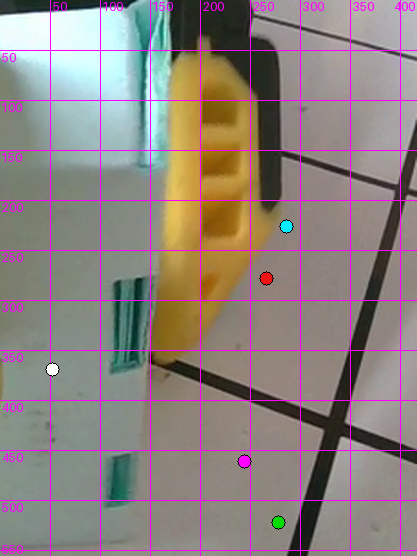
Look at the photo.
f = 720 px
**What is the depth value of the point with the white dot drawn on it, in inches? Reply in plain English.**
4.1 in, roughly.

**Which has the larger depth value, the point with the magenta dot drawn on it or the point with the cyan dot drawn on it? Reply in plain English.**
The point with the cyan dot drawn on it, it's more distant.

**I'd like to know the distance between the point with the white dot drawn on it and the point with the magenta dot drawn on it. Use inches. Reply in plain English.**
About 3.0 in.

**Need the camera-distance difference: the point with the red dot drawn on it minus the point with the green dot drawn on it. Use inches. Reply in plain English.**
Looks like 1.9 in.

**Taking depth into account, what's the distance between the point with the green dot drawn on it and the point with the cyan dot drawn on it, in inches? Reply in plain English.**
Roughly 3.7 in in a straight line.

